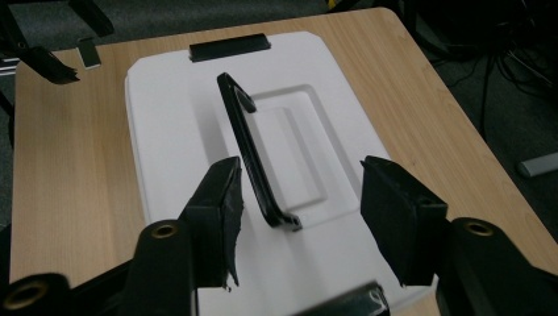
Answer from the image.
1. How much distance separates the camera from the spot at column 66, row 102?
about 14.7 inches
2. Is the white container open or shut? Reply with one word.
Shut
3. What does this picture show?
A white lidded container with a black handle sits on a wooden table, with a robot gripper's black jaws in front of it.
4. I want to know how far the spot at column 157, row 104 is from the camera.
about 8.6 inches
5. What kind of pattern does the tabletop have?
It has a light brown wood-grain pattern.
